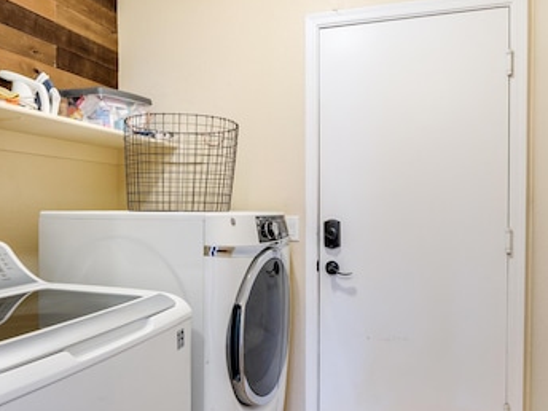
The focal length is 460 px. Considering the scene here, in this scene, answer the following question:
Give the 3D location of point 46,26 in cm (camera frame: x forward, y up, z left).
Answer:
(205, 79, 100)

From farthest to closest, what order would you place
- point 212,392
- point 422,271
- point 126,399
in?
1. point 422,271
2. point 212,392
3. point 126,399

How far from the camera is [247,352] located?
1.62m

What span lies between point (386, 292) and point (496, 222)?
549 millimetres

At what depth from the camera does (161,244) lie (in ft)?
4.97

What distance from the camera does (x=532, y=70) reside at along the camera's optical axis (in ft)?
5.99

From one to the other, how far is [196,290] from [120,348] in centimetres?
47

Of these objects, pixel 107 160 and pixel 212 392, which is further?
pixel 107 160

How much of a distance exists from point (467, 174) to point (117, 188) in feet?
5.81

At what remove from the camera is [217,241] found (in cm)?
147

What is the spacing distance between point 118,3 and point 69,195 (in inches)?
43.4

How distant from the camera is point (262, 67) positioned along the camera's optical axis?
87.9 inches

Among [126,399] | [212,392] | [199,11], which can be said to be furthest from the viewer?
[199,11]

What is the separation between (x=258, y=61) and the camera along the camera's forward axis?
2238mm

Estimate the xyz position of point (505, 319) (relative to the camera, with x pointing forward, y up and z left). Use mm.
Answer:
(1865, -472, -960)

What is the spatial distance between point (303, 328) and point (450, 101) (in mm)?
1212

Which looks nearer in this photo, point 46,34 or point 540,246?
point 540,246

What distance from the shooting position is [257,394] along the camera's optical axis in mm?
1710

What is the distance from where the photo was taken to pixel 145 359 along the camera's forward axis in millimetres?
1084

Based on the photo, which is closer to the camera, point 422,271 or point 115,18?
point 422,271

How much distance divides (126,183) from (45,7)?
2.80 ft

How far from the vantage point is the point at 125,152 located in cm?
233

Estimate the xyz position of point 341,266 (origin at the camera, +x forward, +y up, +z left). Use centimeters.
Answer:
(209, -28, -31)
